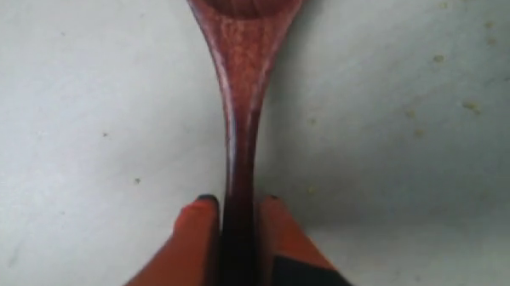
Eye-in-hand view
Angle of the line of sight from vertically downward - 15°
